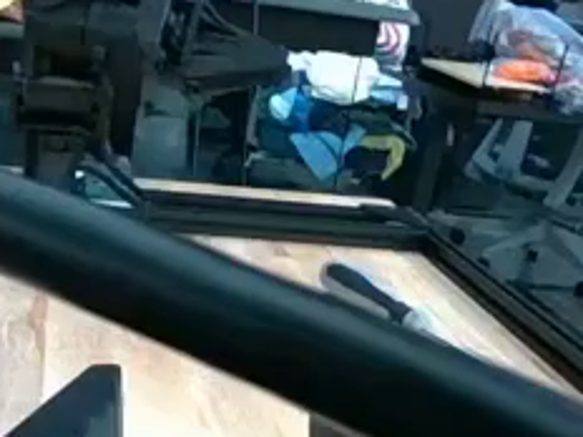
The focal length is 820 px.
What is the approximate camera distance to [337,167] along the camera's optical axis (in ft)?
10.320

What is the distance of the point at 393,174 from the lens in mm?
3257

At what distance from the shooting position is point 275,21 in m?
1.056

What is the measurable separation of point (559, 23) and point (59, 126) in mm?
2165

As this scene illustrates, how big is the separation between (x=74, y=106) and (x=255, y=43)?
0.179m

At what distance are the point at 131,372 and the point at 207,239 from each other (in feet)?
0.935

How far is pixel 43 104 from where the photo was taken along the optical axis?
2.275 ft

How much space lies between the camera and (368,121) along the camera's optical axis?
124.57 inches

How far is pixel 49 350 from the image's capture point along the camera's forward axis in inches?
19.35

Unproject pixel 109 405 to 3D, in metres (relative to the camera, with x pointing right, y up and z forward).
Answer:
(-0.021, -0.021, 0.089)

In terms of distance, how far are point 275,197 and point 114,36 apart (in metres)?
0.325

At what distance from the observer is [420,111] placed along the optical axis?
8.826ft

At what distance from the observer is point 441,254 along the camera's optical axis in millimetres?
811

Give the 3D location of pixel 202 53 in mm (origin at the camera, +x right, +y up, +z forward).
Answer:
(-68, 122, 607)

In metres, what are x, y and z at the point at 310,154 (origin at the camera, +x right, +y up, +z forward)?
(0.056, 0.236, 3.097)

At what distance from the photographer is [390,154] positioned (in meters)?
3.187
